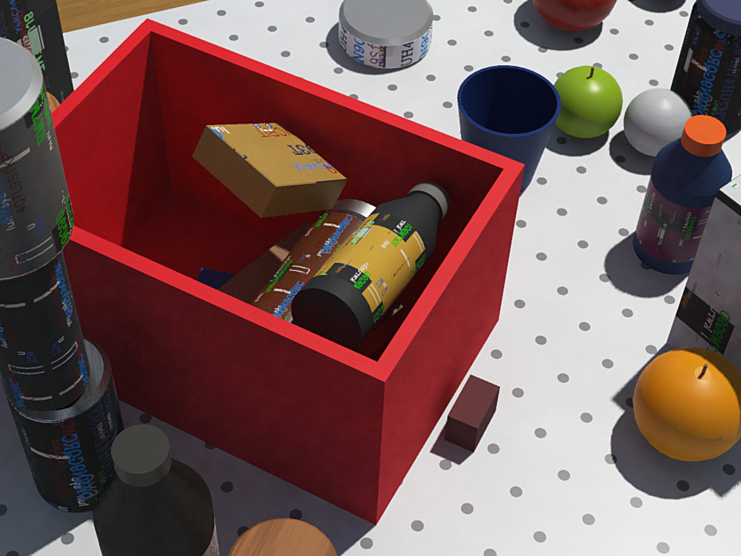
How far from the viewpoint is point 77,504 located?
0.878 meters

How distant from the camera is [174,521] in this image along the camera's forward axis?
2.320ft

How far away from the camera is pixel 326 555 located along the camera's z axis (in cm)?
76.7

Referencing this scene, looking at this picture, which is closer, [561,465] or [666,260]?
[561,465]

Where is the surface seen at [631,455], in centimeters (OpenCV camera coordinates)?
(18.5, 12.6, 93.2)

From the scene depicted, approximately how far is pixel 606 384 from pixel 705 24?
31.1 centimetres

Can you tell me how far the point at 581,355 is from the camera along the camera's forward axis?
0.987 m

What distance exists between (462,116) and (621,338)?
8.37 inches

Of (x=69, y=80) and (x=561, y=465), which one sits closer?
(x=561, y=465)

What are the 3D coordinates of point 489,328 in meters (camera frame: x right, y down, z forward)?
(0.089, 0.038, 0.984)

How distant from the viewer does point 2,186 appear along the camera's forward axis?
636mm

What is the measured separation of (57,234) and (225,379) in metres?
0.199

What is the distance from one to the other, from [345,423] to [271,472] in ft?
0.394

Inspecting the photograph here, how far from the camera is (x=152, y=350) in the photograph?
0.872 meters

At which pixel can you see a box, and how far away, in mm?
[268, 169], 863 mm

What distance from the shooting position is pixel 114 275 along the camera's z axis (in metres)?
0.827

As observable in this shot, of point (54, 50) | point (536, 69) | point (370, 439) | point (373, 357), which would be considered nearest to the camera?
point (370, 439)

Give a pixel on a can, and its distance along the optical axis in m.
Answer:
(386, 31), 1.161 m

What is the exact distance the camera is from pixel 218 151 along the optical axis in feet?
2.863
